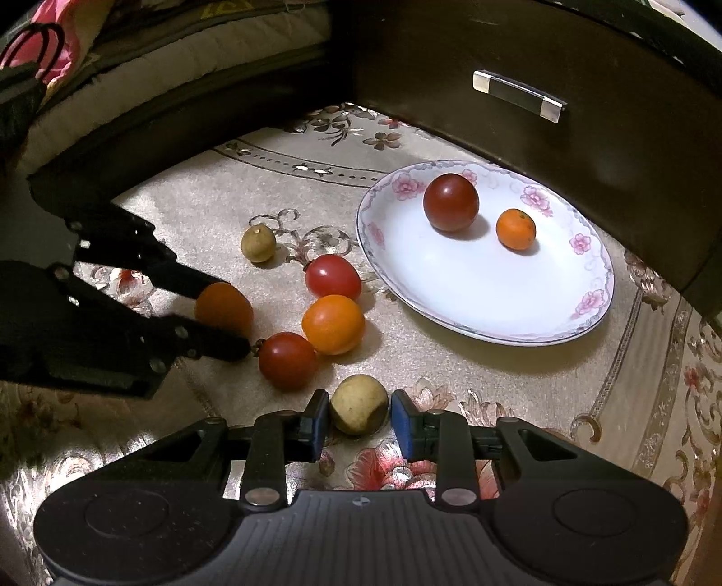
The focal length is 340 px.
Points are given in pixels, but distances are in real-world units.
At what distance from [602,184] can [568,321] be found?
16.3 cm

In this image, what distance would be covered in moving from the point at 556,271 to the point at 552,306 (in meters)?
0.04

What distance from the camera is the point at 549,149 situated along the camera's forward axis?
0.25 metres

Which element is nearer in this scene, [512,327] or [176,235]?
[512,327]

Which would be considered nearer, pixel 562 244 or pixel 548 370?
pixel 548 370

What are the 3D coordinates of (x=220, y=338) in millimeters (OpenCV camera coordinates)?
(-73, 11, 159)

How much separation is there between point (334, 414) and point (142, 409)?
0.12 metres

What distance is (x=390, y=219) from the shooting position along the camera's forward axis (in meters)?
0.23

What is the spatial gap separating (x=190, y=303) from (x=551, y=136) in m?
0.33

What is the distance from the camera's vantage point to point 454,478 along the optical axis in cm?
6.4

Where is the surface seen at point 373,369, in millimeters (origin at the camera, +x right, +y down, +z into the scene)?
(5, 29, 182)

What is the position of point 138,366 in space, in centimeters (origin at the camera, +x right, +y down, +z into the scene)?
(-8.3, 1.8, 10.3)

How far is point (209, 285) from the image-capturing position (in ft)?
0.59

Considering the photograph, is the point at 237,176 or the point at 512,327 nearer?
the point at 512,327

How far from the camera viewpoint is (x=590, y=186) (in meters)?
0.24

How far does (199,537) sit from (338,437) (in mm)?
122

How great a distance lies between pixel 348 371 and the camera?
0.18 meters

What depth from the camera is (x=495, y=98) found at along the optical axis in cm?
25.5

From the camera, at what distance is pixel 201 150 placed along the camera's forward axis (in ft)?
1.07

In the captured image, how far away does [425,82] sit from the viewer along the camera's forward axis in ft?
0.98

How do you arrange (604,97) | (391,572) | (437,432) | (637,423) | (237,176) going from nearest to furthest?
(391,572), (437,432), (637,423), (604,97), (237,176)

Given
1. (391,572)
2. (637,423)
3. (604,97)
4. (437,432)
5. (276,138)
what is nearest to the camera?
(391,572)

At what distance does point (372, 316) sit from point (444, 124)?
0.26 metres
